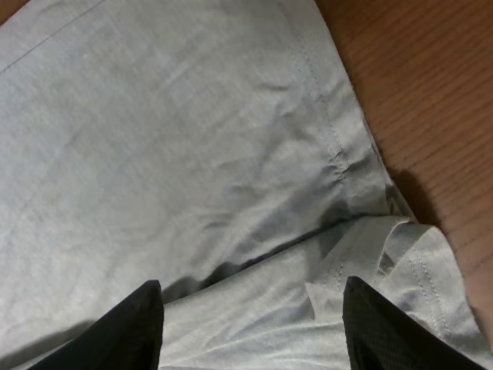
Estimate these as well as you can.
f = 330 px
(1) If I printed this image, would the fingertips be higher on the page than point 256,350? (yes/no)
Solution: yes
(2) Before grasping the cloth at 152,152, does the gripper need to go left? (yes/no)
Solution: yes
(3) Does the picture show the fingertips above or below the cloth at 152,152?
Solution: below
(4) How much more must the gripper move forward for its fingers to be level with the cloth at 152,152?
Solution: 4.3 in
